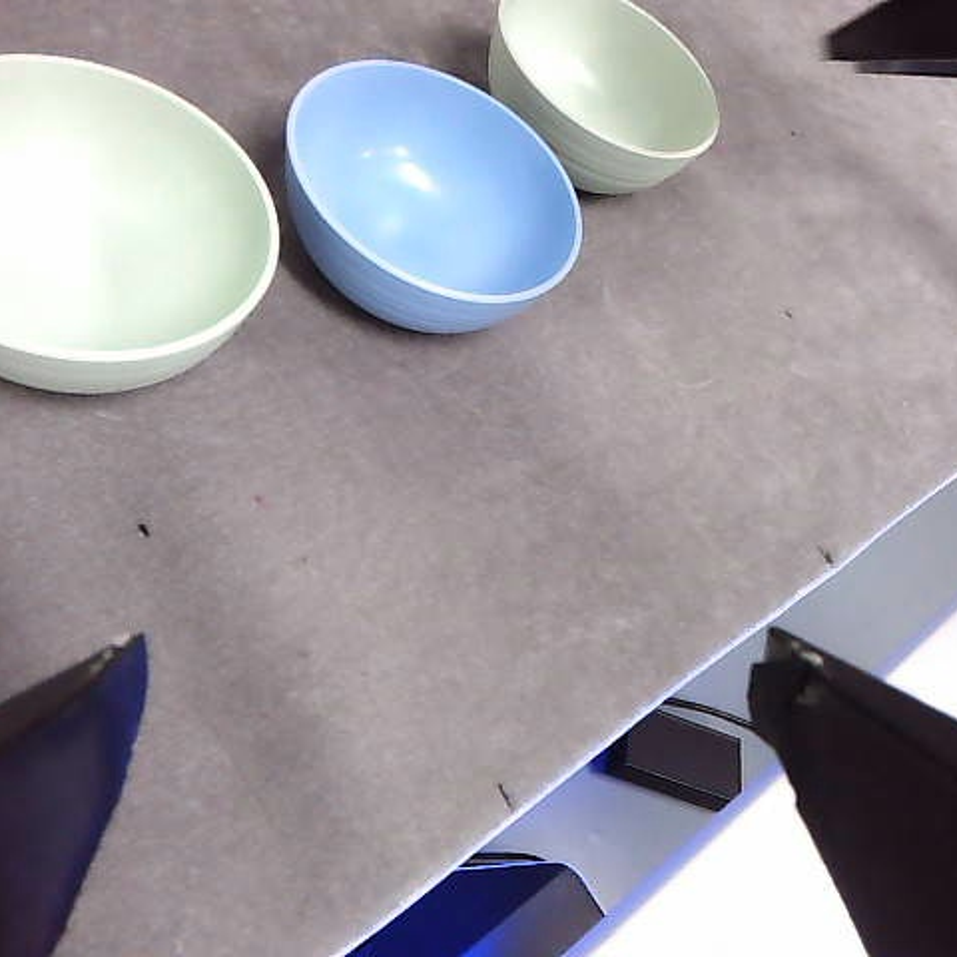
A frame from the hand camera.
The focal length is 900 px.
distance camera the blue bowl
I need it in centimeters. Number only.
44.8
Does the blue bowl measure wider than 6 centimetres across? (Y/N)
Y
